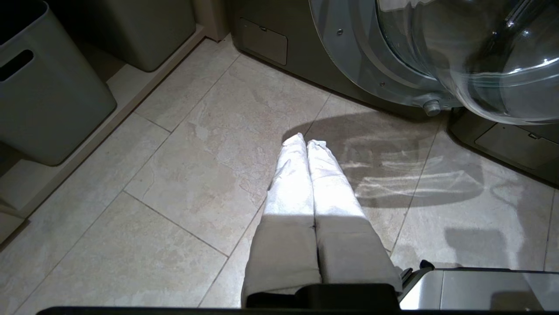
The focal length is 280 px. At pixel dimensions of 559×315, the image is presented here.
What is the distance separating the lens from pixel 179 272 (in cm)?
65.7

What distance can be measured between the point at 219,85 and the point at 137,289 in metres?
0.611

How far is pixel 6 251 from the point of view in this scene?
675 mm

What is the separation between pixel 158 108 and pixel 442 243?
87.0 centimetres

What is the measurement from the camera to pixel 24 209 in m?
0.695

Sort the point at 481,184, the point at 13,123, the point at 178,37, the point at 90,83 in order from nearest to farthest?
the point at 13,123 → the point at 90,83 → the point at 481,184 → the point at 178,37

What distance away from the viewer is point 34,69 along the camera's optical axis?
0.553 metres

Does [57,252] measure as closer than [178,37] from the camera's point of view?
Yes

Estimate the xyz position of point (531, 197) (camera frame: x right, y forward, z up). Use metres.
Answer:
(0.670, 0.751, -0.094)

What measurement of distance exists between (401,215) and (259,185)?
1.234 feet

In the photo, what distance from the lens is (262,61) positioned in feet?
3.112

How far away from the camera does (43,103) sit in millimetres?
601

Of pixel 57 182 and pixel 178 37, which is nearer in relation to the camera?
pixel 57 182

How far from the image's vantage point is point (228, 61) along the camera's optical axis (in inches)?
37.13

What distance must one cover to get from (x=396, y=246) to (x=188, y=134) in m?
0.637

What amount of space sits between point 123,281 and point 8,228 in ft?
1.039

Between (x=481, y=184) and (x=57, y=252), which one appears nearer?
(x=57, y=252)

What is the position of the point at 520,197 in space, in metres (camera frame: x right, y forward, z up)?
(0.643, 0.752, -0.093)

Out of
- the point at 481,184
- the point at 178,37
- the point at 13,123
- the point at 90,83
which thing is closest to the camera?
the point at 13,123

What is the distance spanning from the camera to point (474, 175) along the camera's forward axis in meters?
0.778

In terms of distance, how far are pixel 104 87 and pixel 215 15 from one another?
40.0 cm

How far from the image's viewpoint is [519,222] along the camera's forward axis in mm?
723

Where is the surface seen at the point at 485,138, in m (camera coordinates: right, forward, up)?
(0.542, 0.743, 0.065)
